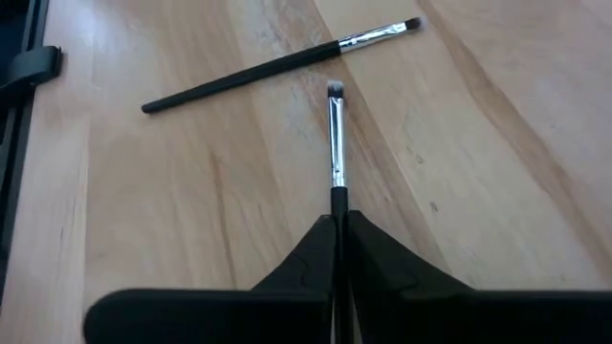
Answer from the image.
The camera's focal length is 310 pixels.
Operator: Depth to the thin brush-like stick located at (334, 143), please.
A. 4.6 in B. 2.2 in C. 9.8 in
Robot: A
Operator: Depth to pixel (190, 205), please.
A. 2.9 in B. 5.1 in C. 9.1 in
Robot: B
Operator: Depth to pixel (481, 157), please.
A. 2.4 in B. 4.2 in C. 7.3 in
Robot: B
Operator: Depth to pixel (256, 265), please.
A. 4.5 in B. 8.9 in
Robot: A
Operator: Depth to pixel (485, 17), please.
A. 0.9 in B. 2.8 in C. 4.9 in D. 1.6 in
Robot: C
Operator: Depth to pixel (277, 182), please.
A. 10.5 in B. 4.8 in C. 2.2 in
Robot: B
